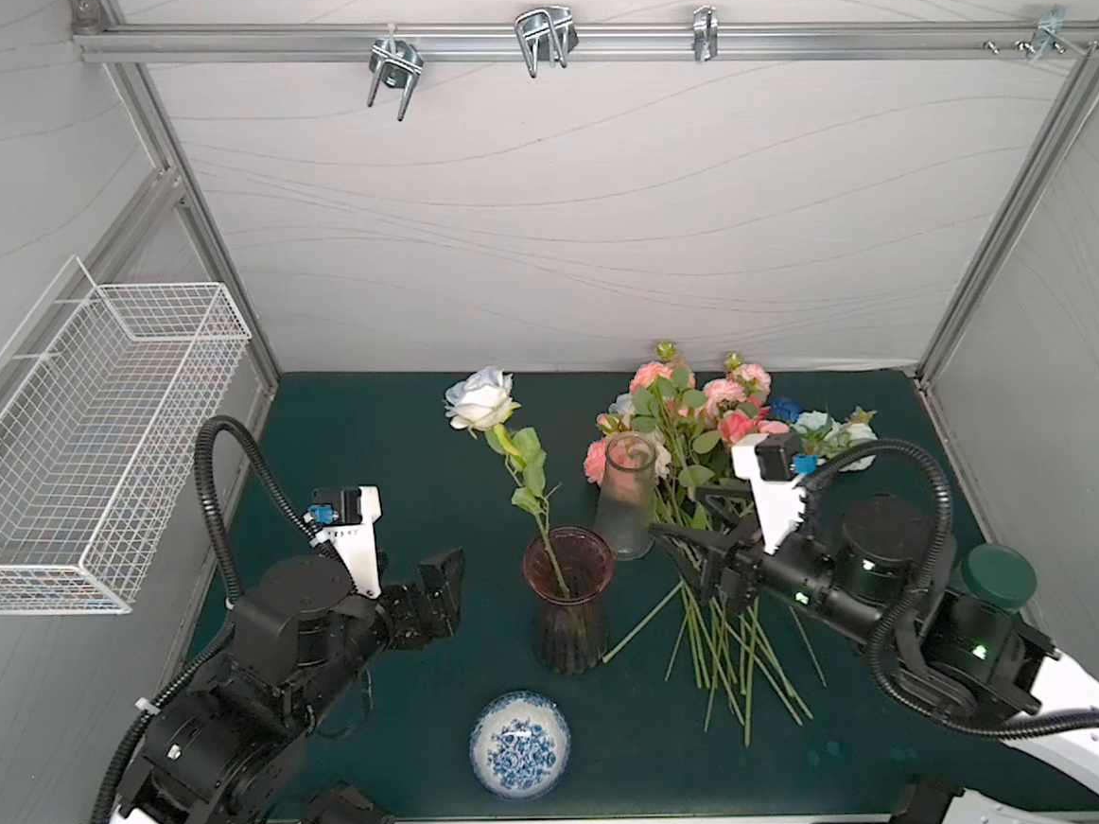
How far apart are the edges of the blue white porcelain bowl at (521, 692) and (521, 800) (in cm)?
11.5
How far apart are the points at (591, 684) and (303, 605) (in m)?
0.531
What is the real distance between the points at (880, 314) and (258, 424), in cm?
110.1
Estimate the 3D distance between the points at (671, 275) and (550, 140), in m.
0.298
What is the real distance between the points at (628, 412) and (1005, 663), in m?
0.711
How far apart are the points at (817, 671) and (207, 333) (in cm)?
83.4
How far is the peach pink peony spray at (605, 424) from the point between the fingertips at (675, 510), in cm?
44.5
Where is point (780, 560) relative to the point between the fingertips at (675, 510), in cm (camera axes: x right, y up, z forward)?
7.3, -3.2, -8.3
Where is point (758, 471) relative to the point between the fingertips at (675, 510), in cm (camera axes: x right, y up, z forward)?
5.1, 4.1, -9.5
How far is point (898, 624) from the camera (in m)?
0.479
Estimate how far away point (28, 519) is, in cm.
66.7
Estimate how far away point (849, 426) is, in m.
1.095
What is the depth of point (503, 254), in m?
1.089
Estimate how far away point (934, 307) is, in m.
1.185
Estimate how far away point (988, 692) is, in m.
0.462
